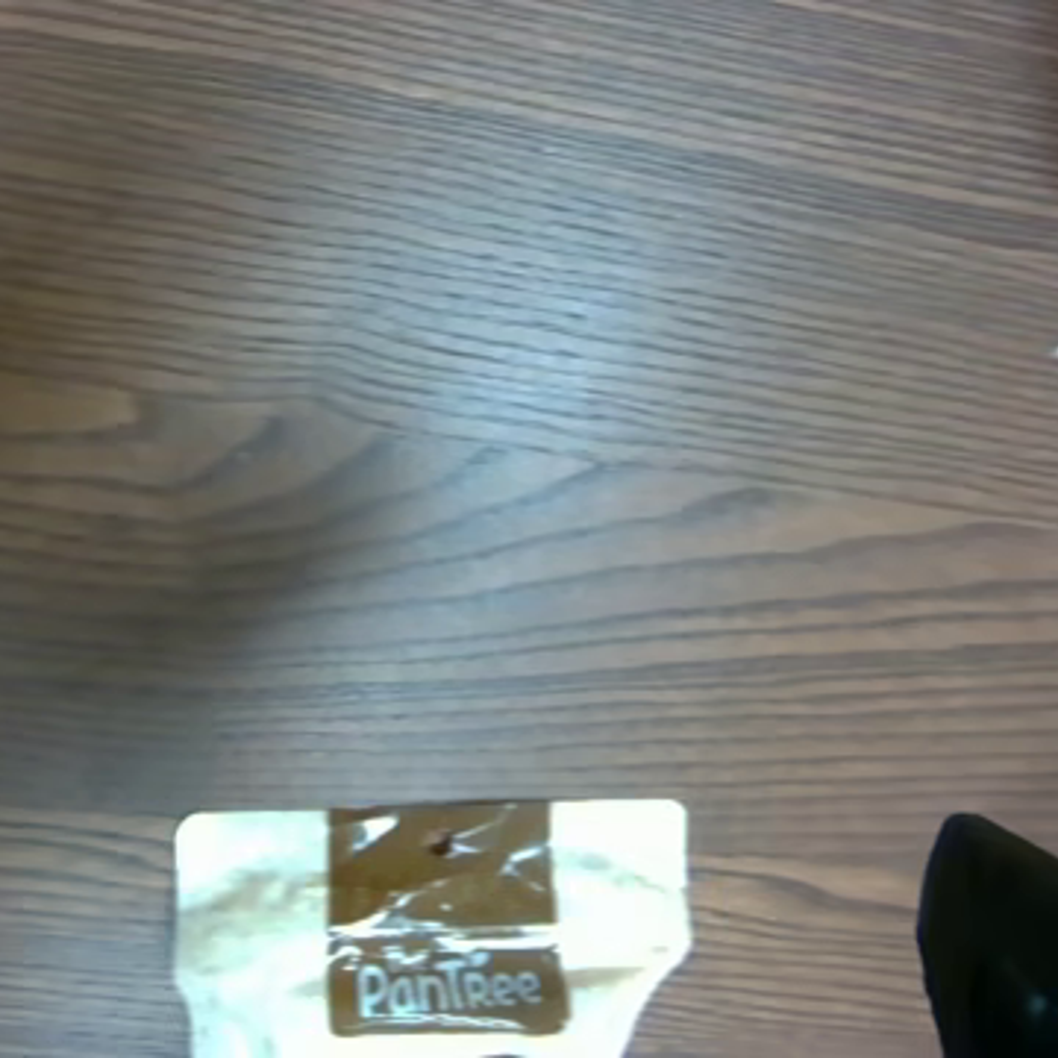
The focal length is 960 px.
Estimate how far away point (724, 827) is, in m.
0.305
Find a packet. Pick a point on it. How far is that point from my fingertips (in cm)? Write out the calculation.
Where the fingertips would meet: at (393, 869), depth ≈ 9.5 cm
Packet: at (421, 930), depth ≈ 28.1 cm
Forward = object depth - fingertip depth = 28.1 - 9.5 = 18.6 cm
Right of the fingertips ≈ 0.7 cm
Down from the fingertips ≈ 8.4 cm
Distance = √(forward² + right² + down²) = √(18.6² + 0.7² + 8.4²) = 20.4 cm
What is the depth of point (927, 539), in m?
0.296
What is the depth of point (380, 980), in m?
0.273
